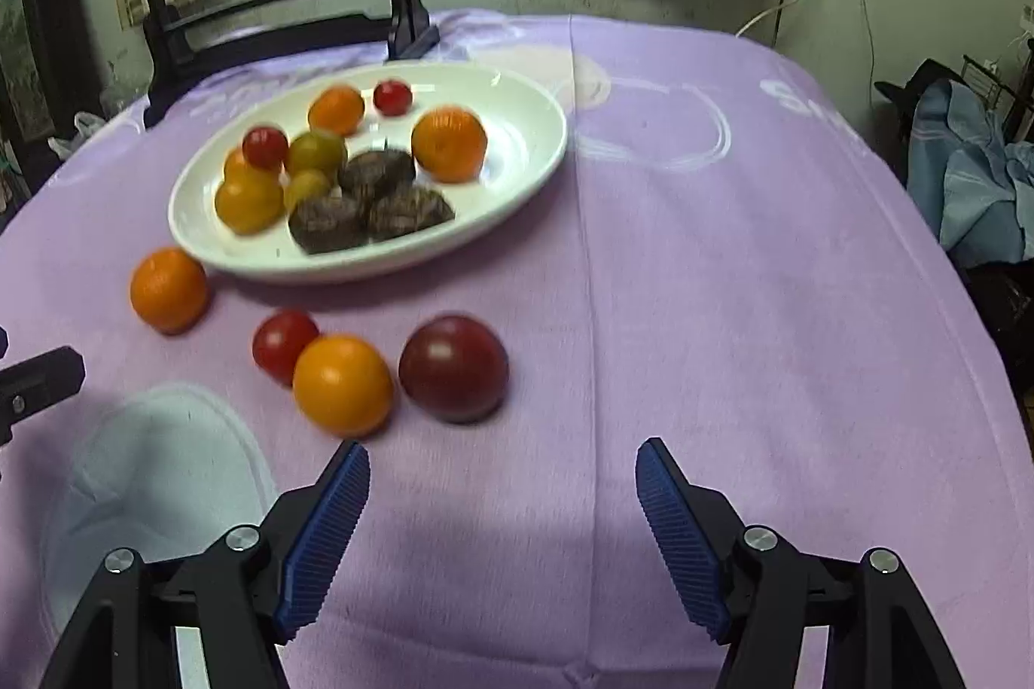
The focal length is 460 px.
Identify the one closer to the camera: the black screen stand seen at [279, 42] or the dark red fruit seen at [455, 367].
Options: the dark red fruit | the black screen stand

the dark red fruit

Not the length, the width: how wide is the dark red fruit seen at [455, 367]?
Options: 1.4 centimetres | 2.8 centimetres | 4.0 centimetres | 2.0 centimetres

4.0 centimetres

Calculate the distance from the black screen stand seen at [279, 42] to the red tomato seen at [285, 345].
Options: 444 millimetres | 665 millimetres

444 millimetres

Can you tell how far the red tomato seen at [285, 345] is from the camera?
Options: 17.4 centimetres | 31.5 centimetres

17.4 centimetres

